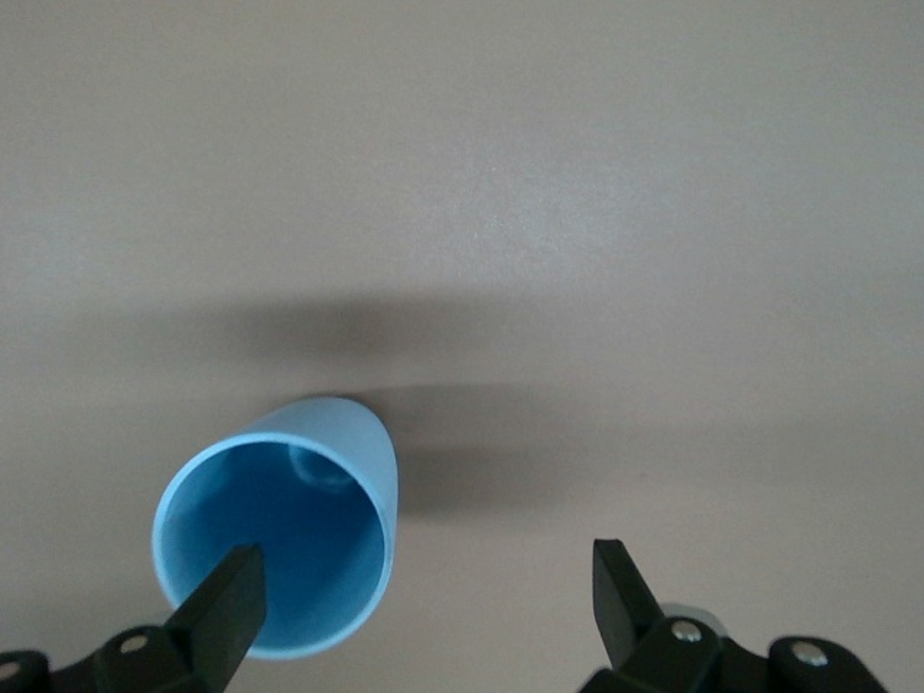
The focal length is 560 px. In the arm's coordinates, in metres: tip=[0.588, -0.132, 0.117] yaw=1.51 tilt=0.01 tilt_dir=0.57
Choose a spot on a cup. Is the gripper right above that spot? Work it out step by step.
Cup: at (299, 484)
Spot straight below the gripper: (440, 438)
Offset right in the image ≈ -0.071 m
Offset up in the image ≈ -0.021 m
Image right, in the arm's axes = (cos(yaw), sin(yaw)) = (cos(1.51), sin(1.51)) = (0.061, 0.998)
Image up, in the arm's axes = (-sin(yaw), cos(yaw)) = (-0.998, 0.061)
Move = offset right × image right + offset up × image up = -0.071 × (0.061, 0.998) + (-0.021) × (-0.998, 0.061) = (0.017, -0.072) m
Target = tip + move = (0.588, -0.132) + (0.017, -0.072) = (0.605, -0.204) m
Length of the move = √(0.017² + (-0.072)²) = 0.074 m
Lined up (within 0.02 m)? 0.074 ≥ 0.02, so no
